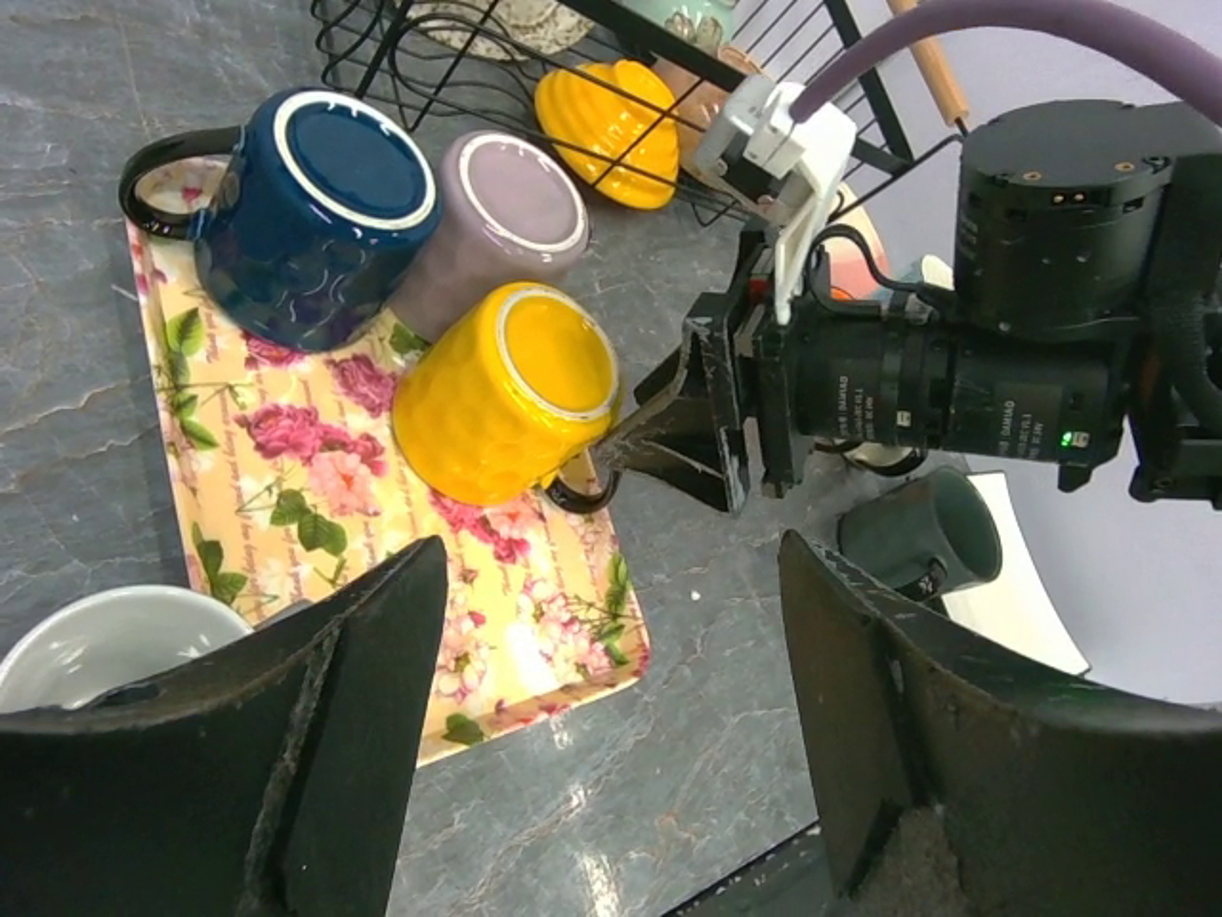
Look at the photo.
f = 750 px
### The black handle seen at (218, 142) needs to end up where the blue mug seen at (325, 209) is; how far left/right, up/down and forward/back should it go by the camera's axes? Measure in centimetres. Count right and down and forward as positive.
+5.0, +3.2, -1.3

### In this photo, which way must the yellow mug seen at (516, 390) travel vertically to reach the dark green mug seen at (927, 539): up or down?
down

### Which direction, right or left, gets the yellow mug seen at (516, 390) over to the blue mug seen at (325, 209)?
left

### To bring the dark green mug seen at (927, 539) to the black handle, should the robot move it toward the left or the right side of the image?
left

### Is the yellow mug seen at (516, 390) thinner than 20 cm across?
Yes

